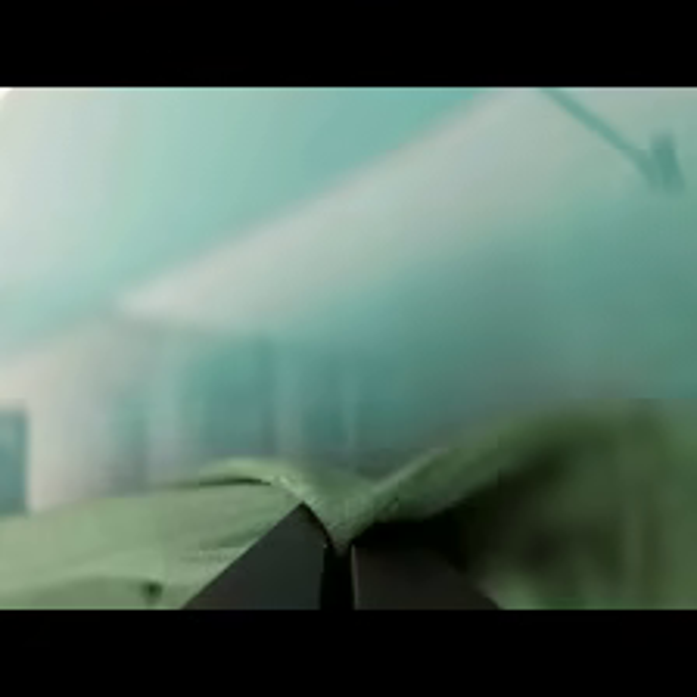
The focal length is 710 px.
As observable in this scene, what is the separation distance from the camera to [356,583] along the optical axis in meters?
0.139

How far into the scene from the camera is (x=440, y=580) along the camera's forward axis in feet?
0.445

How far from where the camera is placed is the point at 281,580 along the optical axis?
13.6cm

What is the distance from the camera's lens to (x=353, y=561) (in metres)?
0.148

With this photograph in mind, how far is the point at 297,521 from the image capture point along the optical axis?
0.168m
